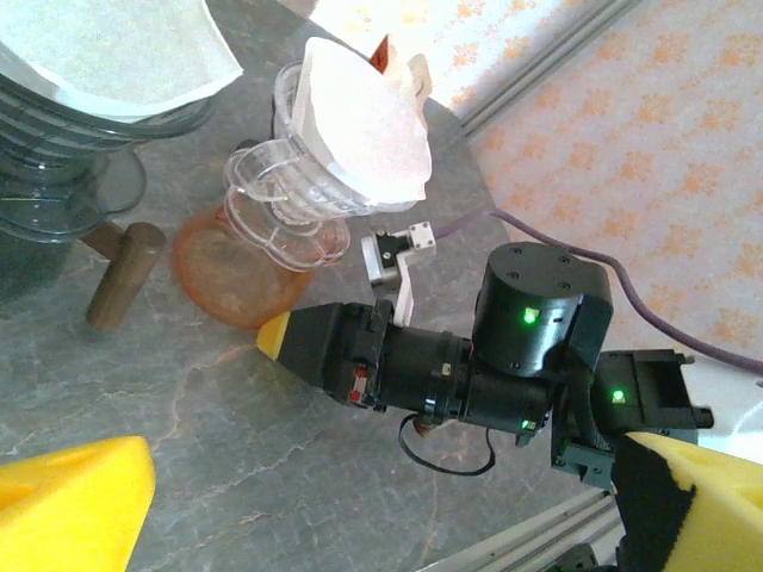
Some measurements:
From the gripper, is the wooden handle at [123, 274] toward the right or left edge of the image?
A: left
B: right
A
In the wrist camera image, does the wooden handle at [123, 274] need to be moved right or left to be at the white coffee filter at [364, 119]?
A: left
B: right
B
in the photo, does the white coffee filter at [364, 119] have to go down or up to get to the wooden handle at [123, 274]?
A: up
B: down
B
